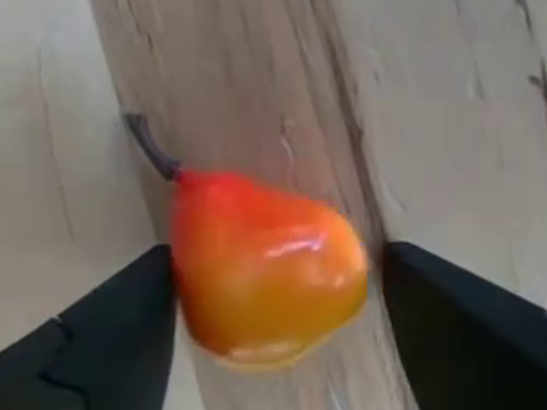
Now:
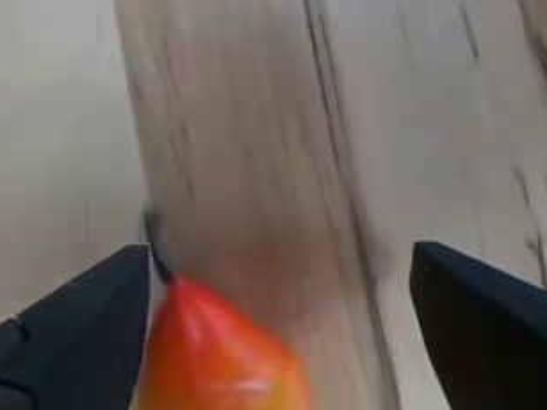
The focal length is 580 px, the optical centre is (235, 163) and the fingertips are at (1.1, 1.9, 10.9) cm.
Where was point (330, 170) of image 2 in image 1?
[303, 6]
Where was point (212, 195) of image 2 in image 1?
[175, 51]
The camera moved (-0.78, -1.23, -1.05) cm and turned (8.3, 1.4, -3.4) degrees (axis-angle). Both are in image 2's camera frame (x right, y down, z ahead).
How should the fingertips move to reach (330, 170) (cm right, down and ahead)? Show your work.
Match in image 1: (303, 6)
Lens distortion: small
Corrected for the turn = (303, 6) rotated by (-8.3, -1.4, 3.4) degrees = (293, 97)
Parallax in y = 97 − 170 = -73 px
Pixels from centre = 97 − 163 = -66 px
Depth = (focal length × move down − pixels from centre × move ahead) / parallax = (580 × (-1.23) − (-66) × (-1.05)) / (-73) = (-713.4 − 69.3) / (-73) = -782.7 / (-73) = 10.7 cm
Right of the camera = (x − centre x) × depth / focal length = (330 − 235) × 10.7 / 580 = 1.8 cm
Down from the camera = (y − centre y) × depth / focal length = (170 − 163) × 10.7 / 580 = 0.1 cm
Offset = (right, down, depth) − fingertips = (1.8, 0.1, 10.7) − (1.1, 1.9, 10.9) = (0.7, -1.8, -0.2) cm
If I closed now, would that point be between the fingertips? maybe
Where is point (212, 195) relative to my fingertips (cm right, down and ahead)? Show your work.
Match in image 1: (175, 51)
Lens distortion: small
Corrected for the turn = (175, 51) rotated by (-8.3, -1.4, 3.4) degrees = (166, 132)
Parallax in y = 132 − 195 = -63 px
Pixels from centre = 132 − 163 = -31 px
Depth = (focal length × move down − pixels from centre × move ahead) / parallax = (580 × (-1.23) − (-31) × (-1.05)) / (-63) = (-713.4 − 32.55) / (-63) = -745.95 / (-63) = 11.8 cm
Right of the camera = (x − centre x) × depth / focal length = (212 − 235) × 11.8 / 580 = -0.5 cm
Down from the camera = (y − centre y) × depth / focal length = (195 − 163) × 11.8 / 580 = 0.7 cm
Offset = (right, down, depth) − fingertips = (-0.5, 0.7, 11.8) − (1.1, 1.9, 10.9) = (-1.6, -1.2, 0.9) cm
If I closed now, would that point be between the fingertips? maybe
